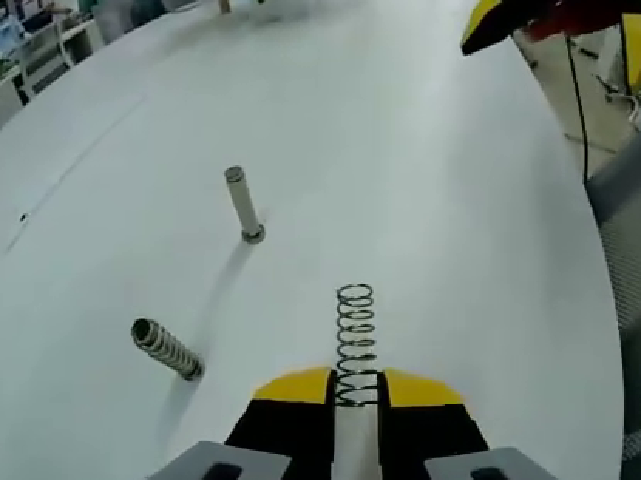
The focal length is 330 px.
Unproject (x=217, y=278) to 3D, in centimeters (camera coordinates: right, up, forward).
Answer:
(-6.9, -2.6, 20.8)

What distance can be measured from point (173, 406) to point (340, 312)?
0.115 metres

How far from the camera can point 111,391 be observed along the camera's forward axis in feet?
0.526

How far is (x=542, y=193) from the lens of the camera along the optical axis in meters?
0.231

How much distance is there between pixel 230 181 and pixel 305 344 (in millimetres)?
102

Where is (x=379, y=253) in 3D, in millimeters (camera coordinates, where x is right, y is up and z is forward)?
(38, -9, 210)

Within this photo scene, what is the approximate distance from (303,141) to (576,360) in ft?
0.926

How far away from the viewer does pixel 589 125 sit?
5.343ft

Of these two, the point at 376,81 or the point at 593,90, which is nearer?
the point at 376,81

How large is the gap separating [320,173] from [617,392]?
10.88 inches

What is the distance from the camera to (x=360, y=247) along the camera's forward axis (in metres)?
0.214

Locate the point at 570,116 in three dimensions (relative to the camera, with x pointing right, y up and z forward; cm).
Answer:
(176.6, 87.8, 170.3)

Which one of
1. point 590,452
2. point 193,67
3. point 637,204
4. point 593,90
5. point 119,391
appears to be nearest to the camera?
point 590,452

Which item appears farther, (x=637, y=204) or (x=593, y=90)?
(x=593, y=90)

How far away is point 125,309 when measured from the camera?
19.6 cm

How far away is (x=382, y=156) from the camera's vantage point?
0.270 m

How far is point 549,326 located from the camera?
6.40 inches

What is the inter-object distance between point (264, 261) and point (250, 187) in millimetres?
75

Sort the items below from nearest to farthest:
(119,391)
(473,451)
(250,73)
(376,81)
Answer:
(473,451), (119,391), (376,81), (250,73)

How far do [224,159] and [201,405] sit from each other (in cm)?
20.9

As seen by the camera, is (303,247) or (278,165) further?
(278,165)

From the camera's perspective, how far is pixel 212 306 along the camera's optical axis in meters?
0.195

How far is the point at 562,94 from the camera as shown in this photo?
1.913m
